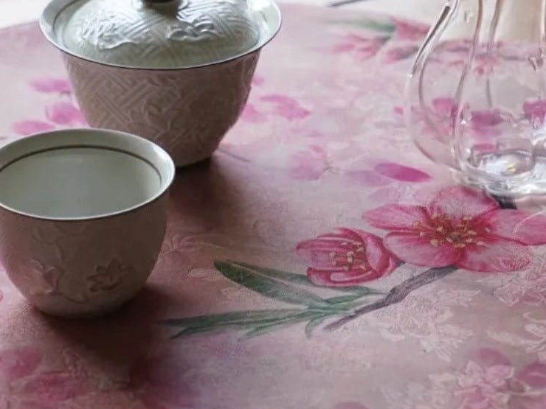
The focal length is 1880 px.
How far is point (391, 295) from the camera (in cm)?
69.0
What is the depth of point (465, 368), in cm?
64.9
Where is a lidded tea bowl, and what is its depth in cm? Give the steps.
Location: (162, 54)
Opposite edges: (45, 34), (254, 70)
Size in the image = sqrt((254 - 45)^2 + (70 - 34)^2) = 212 px
Physical size: about 8.5 cm
Depth = focal length * physical size / size in the image = 1880 * 8.5 / 212 = 75.4 cm
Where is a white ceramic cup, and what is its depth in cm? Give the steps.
Location: (77, 216)
Opposite edges: (68, 315), (85, 128)
Size in the image = sqrt((85 - 68)^2 + (315 - 128)^2) = 188 px
Physical size: about 6.8 cm
Depth = focal length * physical size / size in the image = 1880 * 6.8 / 188 = 68.0 cm
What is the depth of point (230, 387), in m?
0.644
